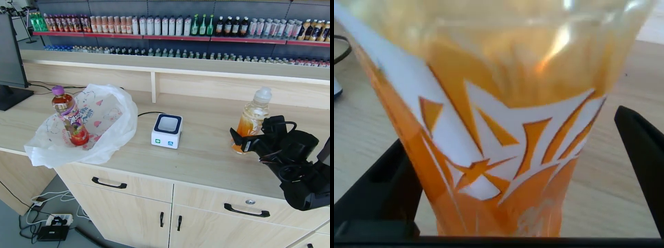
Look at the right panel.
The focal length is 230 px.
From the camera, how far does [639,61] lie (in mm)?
262

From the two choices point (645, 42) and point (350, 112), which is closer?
point (350, 112)

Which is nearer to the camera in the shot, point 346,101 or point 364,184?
point 364,184

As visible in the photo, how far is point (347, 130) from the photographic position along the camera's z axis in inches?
7.97

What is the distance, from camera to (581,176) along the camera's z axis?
0.17 m

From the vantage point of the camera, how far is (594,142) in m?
0.18

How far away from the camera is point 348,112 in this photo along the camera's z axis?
220 mm

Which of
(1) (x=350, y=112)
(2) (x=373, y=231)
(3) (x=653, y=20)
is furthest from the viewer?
(3) (x=653, y=20)

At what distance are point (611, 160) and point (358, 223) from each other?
0.542 ft

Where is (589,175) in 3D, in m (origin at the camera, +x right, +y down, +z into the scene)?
(0.068, 0.039, 0.165)

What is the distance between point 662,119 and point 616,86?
0.06 m

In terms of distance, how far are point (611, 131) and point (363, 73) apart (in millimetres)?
269

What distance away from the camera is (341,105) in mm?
229

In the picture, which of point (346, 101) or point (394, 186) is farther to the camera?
point (346, 101)

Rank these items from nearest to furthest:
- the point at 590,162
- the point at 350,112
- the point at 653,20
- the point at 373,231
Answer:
the point at 373,231 < the point at 590,162 < the point at 350,112 < the point at 653,20

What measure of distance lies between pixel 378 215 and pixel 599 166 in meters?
0.15

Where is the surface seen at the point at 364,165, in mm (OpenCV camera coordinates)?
(-101, 31, 175)

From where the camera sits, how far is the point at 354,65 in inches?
10.91

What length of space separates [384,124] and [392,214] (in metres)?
0.15

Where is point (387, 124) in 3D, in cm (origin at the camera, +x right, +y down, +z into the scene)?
(-9.8, 0.1, 20.4)

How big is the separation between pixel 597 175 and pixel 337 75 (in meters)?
0.29

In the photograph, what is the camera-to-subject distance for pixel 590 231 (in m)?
0.14

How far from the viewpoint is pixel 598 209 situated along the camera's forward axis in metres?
0.15
